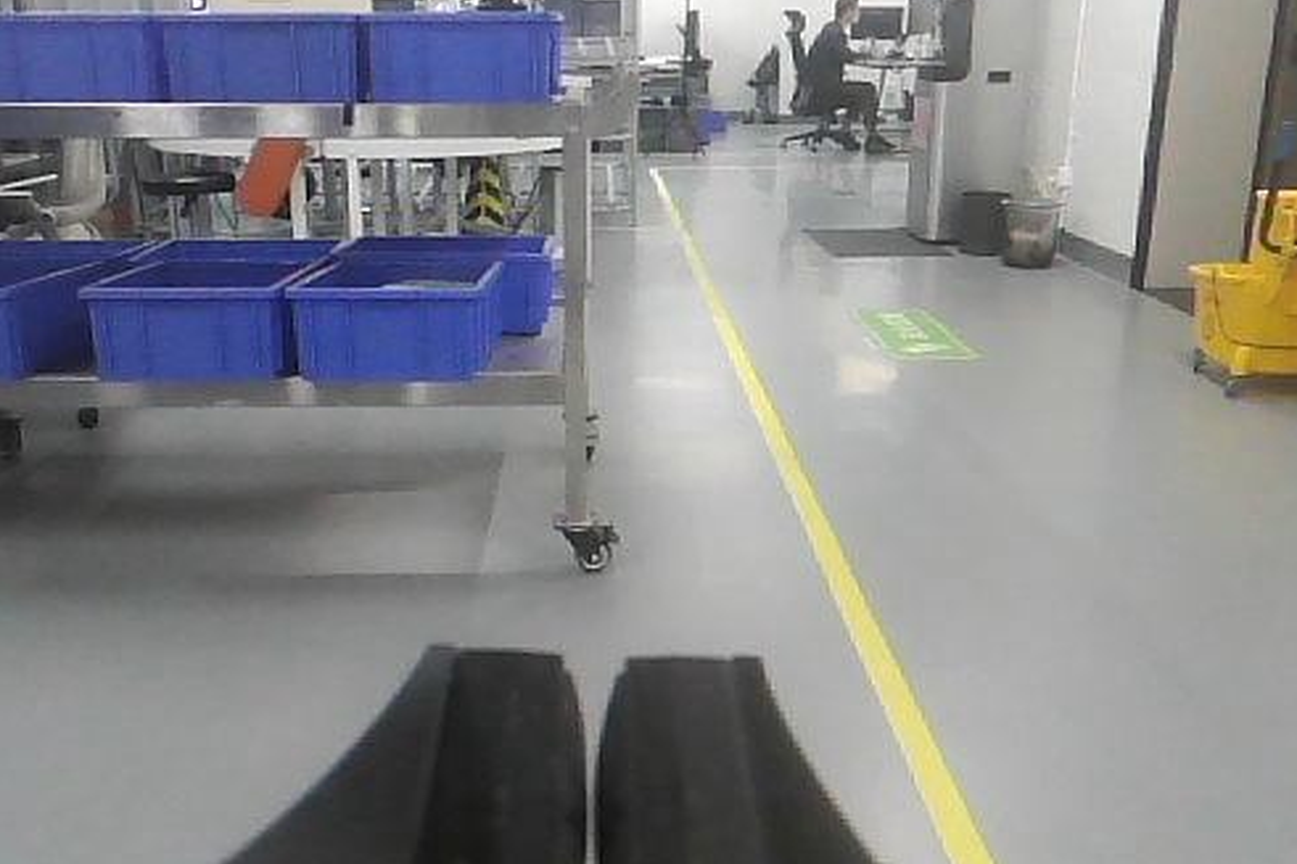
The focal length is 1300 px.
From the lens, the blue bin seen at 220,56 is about 2.26 metres away.
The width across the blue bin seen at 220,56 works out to 0.14 metres.
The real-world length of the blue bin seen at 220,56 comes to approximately 0.33 metres.
